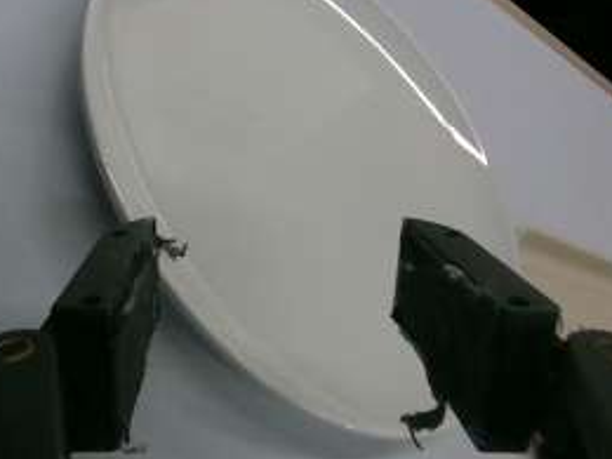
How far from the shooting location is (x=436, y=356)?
9.0cm

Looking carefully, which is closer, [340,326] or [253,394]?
[253,394]

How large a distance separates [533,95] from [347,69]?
11.28 inches

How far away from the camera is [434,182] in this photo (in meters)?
0.271

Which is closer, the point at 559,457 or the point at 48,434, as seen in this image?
the point at 48,434

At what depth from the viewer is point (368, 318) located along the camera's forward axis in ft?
0.629

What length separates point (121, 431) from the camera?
0.069 m

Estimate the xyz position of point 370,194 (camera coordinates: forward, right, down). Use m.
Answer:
(0.228, 0.027, -0.015)

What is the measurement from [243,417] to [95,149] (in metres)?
0.083

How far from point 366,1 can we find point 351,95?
0.235 ft

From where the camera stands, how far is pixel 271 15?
236mm

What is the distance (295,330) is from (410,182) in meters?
0.119

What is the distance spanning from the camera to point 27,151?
0.125 m

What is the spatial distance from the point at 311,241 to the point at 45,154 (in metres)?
0.096

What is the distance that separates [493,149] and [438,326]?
0.292 meters

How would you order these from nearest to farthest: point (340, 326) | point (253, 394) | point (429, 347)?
1. point (429, 347)
2. point (253, 394)
3. point (340, 326)

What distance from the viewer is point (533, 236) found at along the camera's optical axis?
0.313m

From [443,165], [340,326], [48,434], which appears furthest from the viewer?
[443,165]

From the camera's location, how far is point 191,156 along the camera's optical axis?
16.5 centimetres

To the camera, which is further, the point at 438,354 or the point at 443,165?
the point at 443,165

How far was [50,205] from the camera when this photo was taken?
0.123 metres

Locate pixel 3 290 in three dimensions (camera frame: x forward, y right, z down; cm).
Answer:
(10.8, -6.8, 1.4)

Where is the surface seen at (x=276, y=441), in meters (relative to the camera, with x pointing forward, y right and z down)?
(0.143, -0.009, 0.059)
